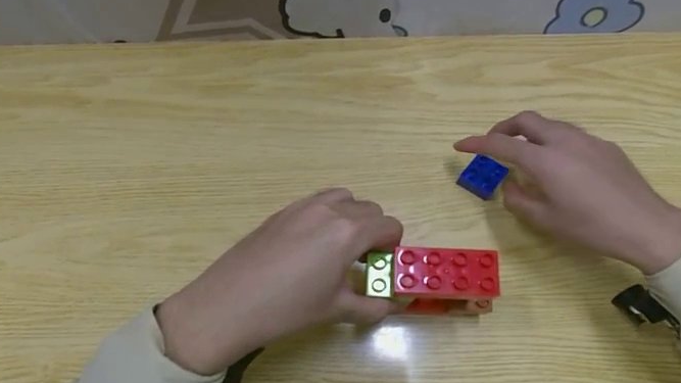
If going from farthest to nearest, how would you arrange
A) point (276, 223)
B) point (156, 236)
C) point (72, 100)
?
point (72, 100) → point (156, 236) → point (276, 223)

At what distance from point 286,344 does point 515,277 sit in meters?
0.196

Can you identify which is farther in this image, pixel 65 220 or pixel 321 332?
pixel 65 220

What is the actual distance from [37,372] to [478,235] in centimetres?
36.9

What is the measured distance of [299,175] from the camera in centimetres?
45.2

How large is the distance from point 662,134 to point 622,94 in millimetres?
58

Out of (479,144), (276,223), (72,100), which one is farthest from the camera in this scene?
(72,100)

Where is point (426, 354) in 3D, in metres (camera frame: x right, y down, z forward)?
(0.067, 0.142, 0.384)

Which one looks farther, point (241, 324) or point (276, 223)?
point (276, 223)

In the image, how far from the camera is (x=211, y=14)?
48.3cm

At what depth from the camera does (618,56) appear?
49.6 centimetres

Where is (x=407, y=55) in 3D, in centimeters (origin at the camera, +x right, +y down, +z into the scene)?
(6.7, -15.0, 50.5)

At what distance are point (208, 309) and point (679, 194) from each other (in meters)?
0.415

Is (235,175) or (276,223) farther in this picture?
(235,175)

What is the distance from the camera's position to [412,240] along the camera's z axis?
0.429 m

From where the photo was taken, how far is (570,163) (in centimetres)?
33.1

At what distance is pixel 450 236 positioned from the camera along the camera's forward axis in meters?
0.427

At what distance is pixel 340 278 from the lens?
0.272 metres

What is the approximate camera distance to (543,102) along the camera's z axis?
1.572ft

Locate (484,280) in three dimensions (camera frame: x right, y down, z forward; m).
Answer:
(0.088, 0.060, 0.298)

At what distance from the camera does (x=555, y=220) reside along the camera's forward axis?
0.336 m

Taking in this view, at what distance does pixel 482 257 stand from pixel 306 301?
11.2cm

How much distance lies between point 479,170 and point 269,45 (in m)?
0.249
